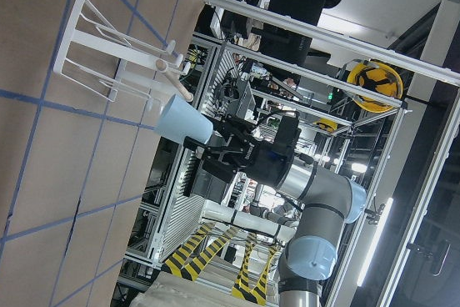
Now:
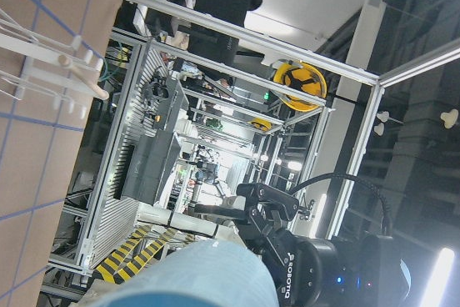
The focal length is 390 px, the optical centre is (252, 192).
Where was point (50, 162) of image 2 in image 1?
[133, 160]
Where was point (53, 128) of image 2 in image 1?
[137, 128]
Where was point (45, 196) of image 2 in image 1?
[126, 192]
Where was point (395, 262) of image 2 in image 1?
moved
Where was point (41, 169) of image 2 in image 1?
[125, 167]
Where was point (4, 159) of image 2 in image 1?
[96, 157]
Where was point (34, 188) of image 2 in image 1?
[118, 184]
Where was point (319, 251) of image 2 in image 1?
moved
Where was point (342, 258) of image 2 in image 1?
moved
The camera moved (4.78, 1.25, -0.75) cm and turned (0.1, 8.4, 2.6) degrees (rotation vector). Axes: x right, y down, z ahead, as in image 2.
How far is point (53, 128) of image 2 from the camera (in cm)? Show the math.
Same point in image 1: (137, 128)
Lens distortion: small
Corrected for the turn = (137, 128) rotated by (-0.1, -8.4, -2.6) degrees = (69, 132)
Shift in x = 69 - 53 = 16 px
Pixels from centre = 69 - 252 = -183 px
Depth = (focal length · move right - pixels from centre · move ahead) / shift = (390 · 4.78 - (-183) · (-0.75)) / 16 = (1864.2 - 137.25) / 16 = 1726.95 / 16 = 107.9 cm
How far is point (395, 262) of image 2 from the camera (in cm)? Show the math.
Same point in image 1: it moved, so can't triangulate
Estimated depth ≈ 34.0 cm
